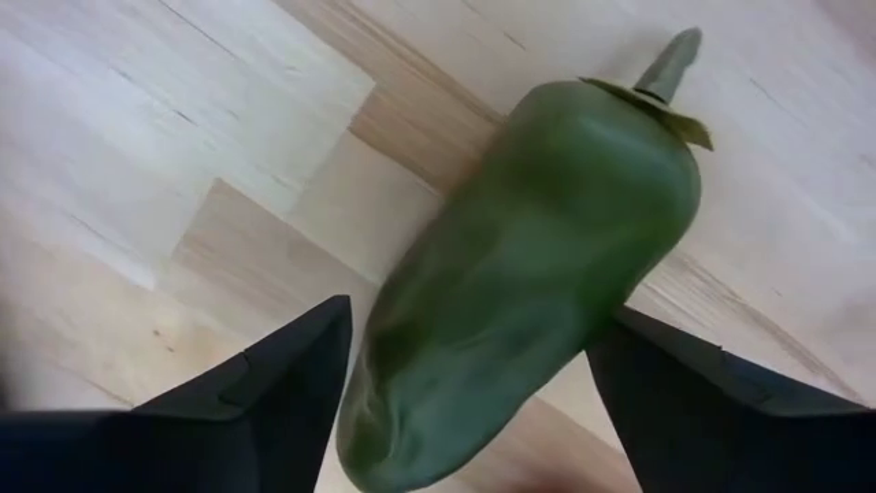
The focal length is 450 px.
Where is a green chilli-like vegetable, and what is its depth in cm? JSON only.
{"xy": [529, 260], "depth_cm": 8.3}
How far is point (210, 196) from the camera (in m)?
0.12
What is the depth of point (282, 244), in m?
0.12
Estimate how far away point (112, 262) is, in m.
0.13
